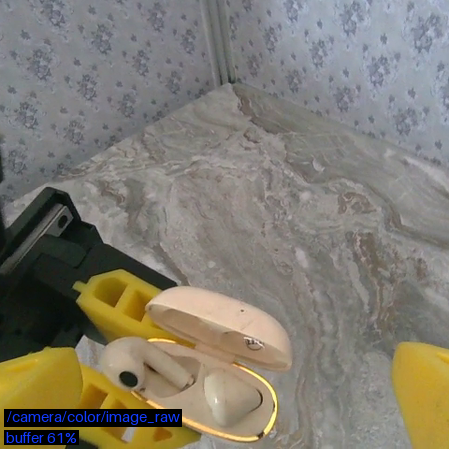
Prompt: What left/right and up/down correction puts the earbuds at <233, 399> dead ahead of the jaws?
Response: Roughly 0.1 cm to the left and 2.6 cm down.

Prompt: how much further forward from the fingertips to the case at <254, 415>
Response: Something like 1.0 cm.

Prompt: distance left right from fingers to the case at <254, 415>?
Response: Probably 0.6 cm to the right.

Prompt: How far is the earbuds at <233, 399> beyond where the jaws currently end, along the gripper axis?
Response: That'd be 1.0 cm.

